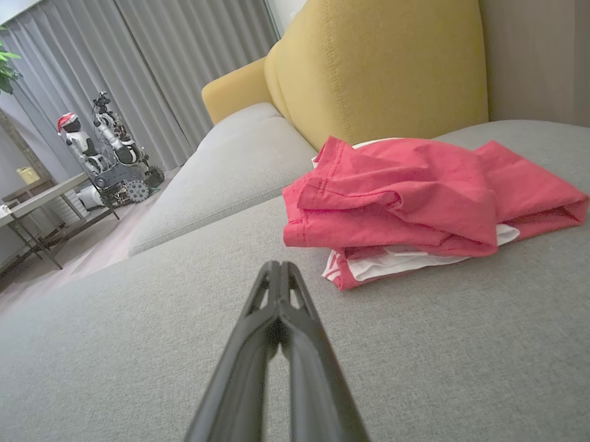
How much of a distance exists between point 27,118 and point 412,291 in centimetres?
455.1

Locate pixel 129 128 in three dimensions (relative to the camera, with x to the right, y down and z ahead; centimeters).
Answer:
(-191.8, -107.2, 348.6)

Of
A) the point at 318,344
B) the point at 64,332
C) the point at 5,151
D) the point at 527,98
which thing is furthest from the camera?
the point at 5,151

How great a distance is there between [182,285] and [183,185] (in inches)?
24.51

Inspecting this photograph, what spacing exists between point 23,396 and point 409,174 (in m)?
0.443

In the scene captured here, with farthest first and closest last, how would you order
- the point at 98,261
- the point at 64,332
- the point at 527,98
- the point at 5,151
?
the point at 5,151 → the point at 98,261 → the point at 527,98 → the point at 64,332

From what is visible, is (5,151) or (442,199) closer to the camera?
(442,199)

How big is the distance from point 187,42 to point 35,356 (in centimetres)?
365.2

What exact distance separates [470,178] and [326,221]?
0.121 metres

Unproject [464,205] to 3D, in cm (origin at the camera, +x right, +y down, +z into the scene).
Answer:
(12.1, -1.1, 22.5)

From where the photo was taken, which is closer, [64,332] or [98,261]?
[64,332]

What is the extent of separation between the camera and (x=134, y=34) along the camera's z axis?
3.170 meters

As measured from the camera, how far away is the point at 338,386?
0.198ft

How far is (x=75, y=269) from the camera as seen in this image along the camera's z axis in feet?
5.844

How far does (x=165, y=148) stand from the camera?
11.885 feet

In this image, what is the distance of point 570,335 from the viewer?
179 millimetres

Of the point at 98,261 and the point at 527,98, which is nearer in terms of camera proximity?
the point at 527,98

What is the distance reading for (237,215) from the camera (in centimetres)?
51.6

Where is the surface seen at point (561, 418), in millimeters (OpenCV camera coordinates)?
(139, 103, 151)

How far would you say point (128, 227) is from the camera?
2.172m

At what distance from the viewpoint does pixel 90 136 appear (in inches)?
128.95

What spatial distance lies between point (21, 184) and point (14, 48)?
151.3cm

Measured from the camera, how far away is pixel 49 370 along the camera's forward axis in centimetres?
30.4
